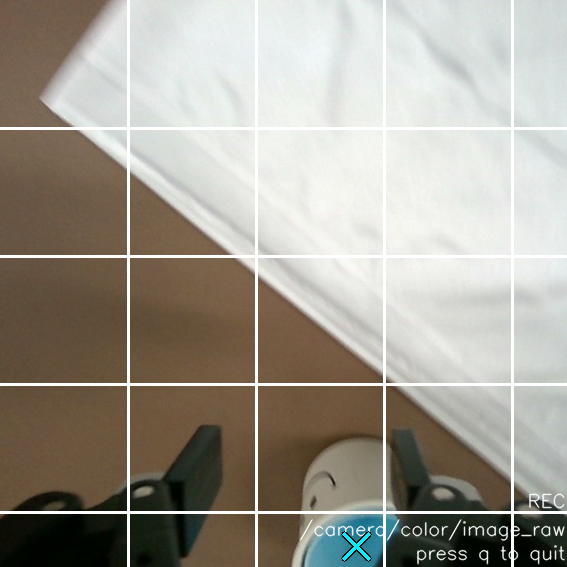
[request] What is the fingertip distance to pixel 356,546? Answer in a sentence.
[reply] From the fingertips, the distance to pixel 356,546 comes to 4.7 inches.
